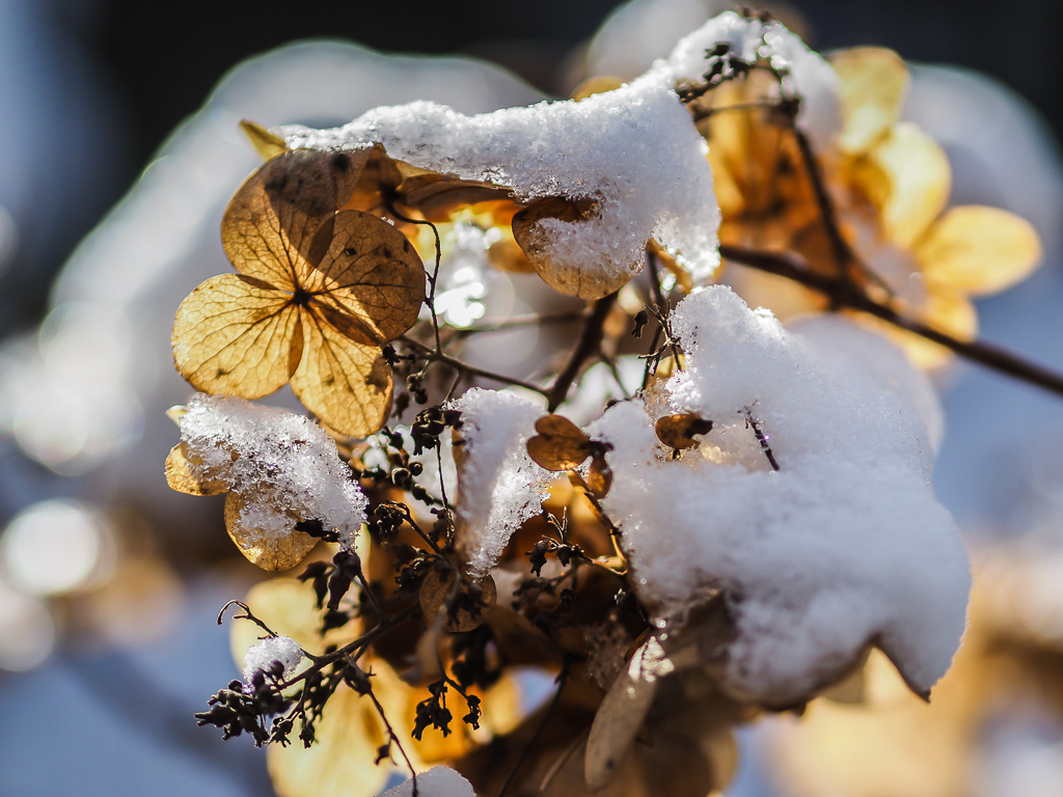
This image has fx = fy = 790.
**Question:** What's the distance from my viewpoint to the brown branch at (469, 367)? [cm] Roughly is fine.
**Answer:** 10

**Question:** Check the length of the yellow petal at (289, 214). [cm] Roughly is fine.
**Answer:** 2

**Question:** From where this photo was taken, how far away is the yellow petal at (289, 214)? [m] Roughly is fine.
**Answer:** 0.08

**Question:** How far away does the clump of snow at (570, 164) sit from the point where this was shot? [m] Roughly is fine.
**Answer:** 0.08

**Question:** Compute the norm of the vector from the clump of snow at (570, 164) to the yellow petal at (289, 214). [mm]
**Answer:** 30

